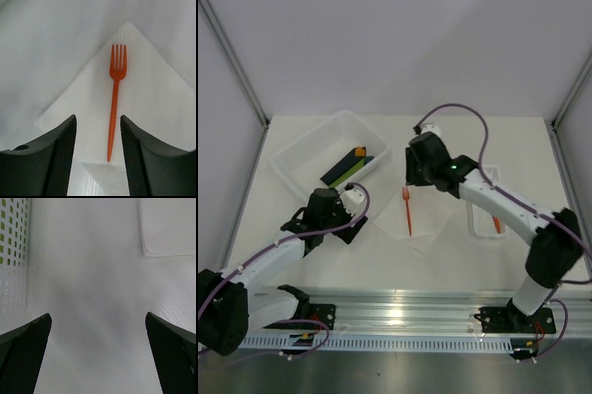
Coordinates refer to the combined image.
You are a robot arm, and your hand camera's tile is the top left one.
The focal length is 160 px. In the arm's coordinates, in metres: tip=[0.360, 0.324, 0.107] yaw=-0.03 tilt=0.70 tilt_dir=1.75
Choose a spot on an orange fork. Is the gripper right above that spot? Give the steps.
Orange fork: at (114, 102)
Where the gripper would land: (111, 97)
Gap right in the image ≈ 0.005 m
Gap up in the image ≈ -0.008 m
Image right, in the arm's axes = (cos(yaw), sin(yaw)) = (cos(-0.03), sin(-0.03)) = (1.000, -0.030)
Image up, in the arm's axes = (-sin(yaw), cos(yaw)) = (0.030, 1.000)
Move = gap right × image right + gap up × image up = 0.005 × (1.000, -0.030) + (-0.008) × (0.030, 1.000) = (0.005, -0.008) m
Target = tip + move = (0.360, 0.324) + (0.005, -0.008) = (0.365, 0.316) m
Distance to move = √(0.005² + (-0.008)²) = 0.009 m
Lined up (within 0.02 m)? 0.009 < 0.02, so yes
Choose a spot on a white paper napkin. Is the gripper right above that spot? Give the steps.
White paper napkin: at (159, 102)
Where the gripper would land: (111, 97)
Gap right in the image ≈ 0.071 m
Gap up in the image ≈ -0.007 m
Image right, in the arm's axes = (cos(yaw), sin(yaw)) = (cos(-0.03), sin(-0.03)) = (1.000, -0.030)
Image up, in the arm's axes = (-sin(yaw), cos(yaw)) = (0.030, 1.000)
Move = gap right × image right + gap up × image up = 0.071 × (1.000, -0.030) + (-0.007) × (0.030, 1.000) = (0.071, -0.009) m
Target = tip + move = (0.360, 0.324) + (0.071, -0.009) = (0.431, 0.315) m
Distance to move = √(0.071² + (-0.009)²) = 0.072 m
Lined up (within 0.02 m)? 0.072 ≥ 0.02, so no
